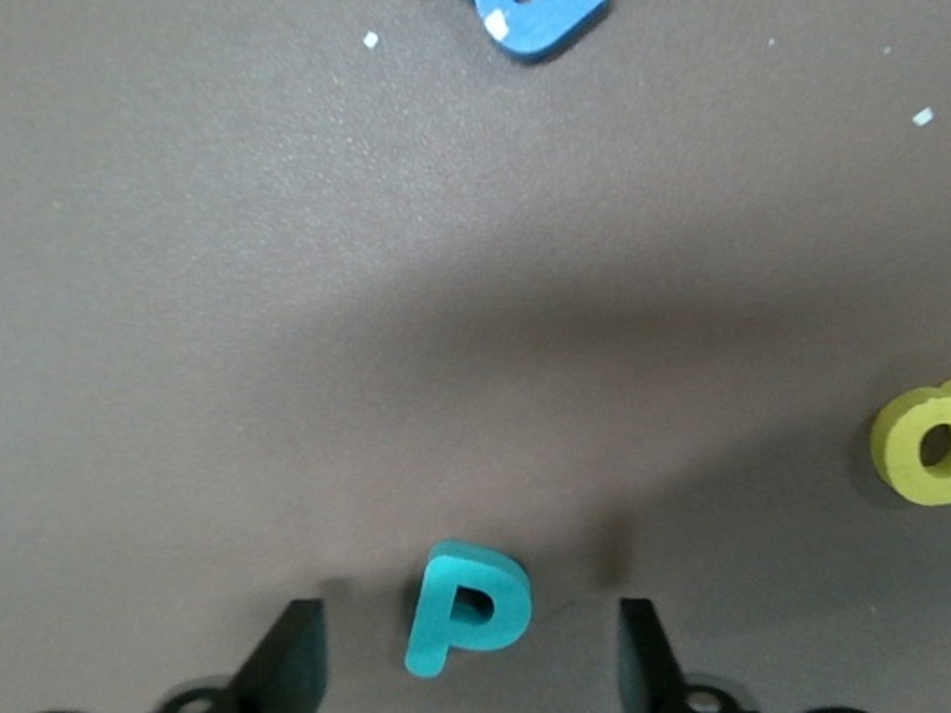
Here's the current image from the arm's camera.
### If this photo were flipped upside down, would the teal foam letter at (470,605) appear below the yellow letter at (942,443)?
no

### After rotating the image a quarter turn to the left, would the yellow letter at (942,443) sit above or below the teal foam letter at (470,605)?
above

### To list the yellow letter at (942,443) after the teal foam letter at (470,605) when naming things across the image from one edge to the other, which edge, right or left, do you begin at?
left

